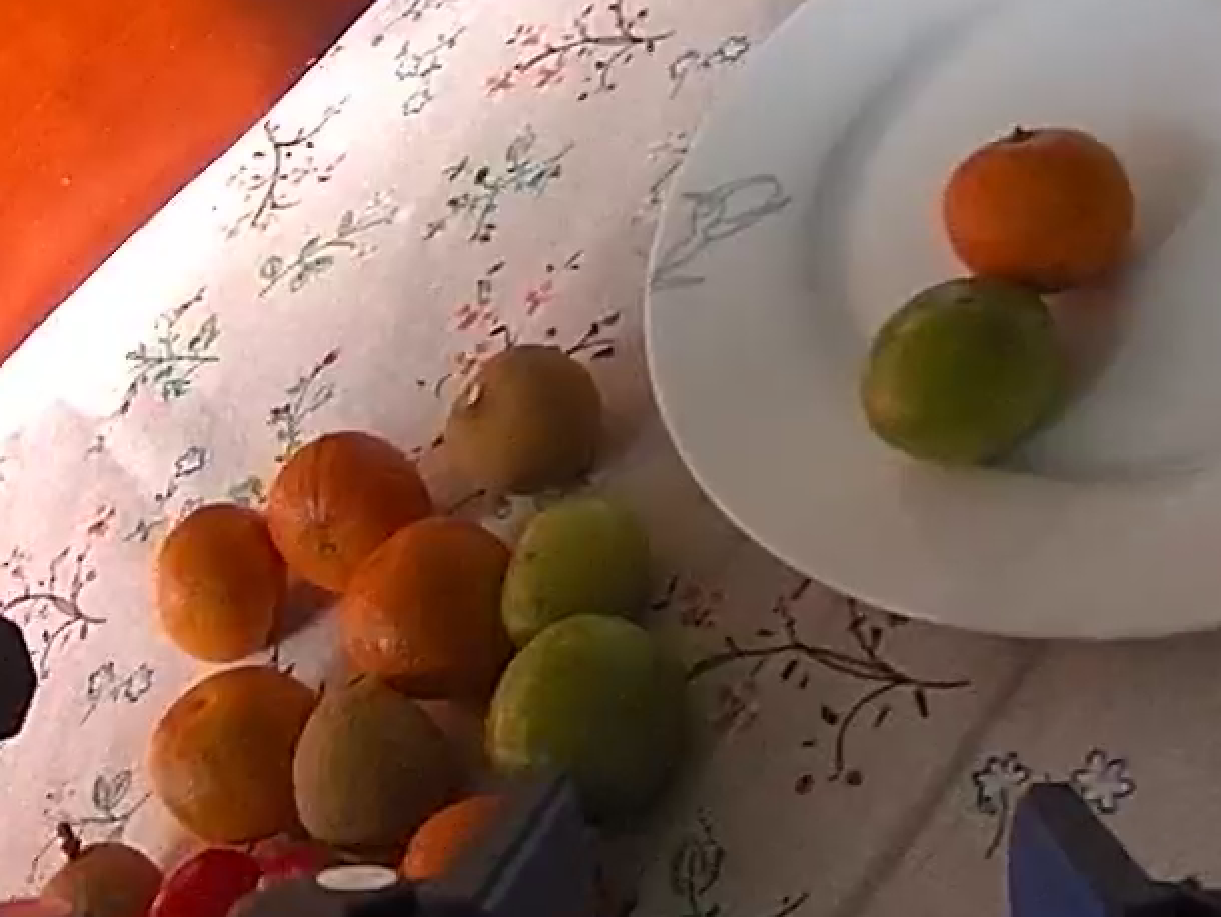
(1) Want the green fruit at (969,359) closer to the image centre? Push it from which side, left or right?
Solution: right
(2) To bring the green fruit at (969,359) to the middle of the view, should the viewport pan right or left?
Solution: right
